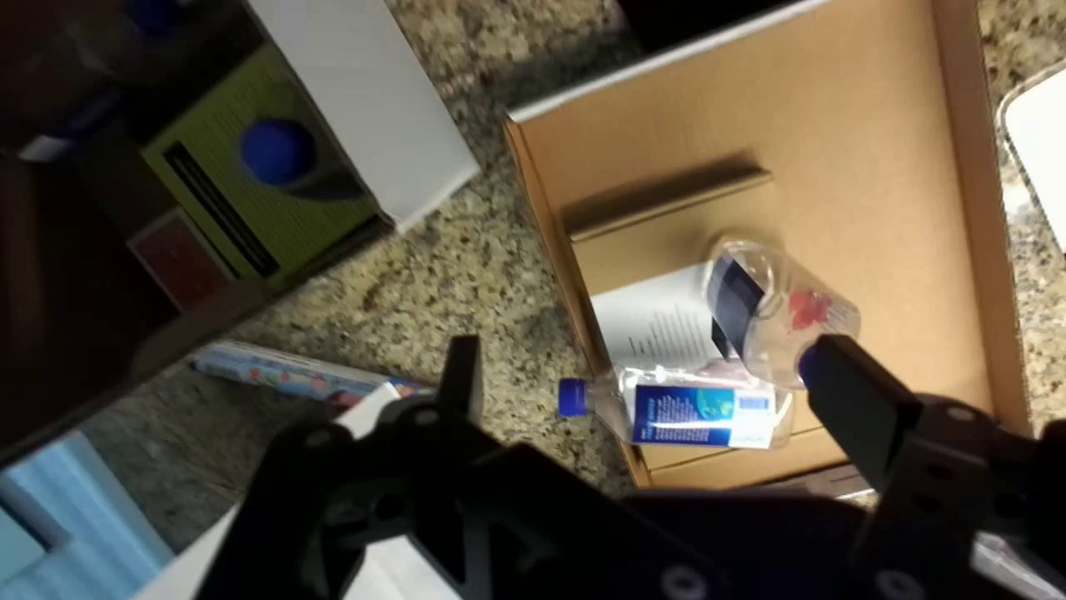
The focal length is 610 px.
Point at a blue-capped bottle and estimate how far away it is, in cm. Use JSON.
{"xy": [712, 407], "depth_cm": 46.1}
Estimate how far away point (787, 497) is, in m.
0.098
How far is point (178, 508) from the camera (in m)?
0.522
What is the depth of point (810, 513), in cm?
9.3
